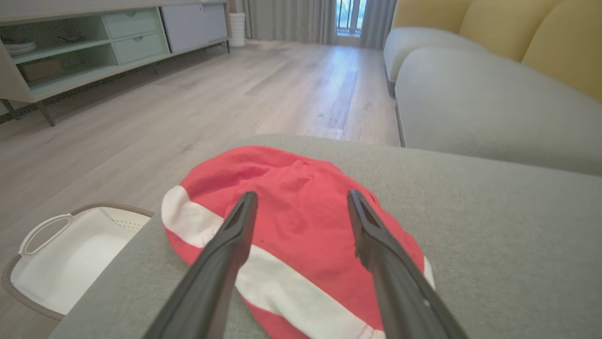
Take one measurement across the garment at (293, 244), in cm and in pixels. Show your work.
Physical span ≈ 13.8 cm
Endpoints: (245, 300), (350, 178)
Apparent span = √((350 - 245)² + (300 - 178)²) = 161 px
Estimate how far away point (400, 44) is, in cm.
159.6
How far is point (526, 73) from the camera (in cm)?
84.7
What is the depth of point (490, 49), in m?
1.474
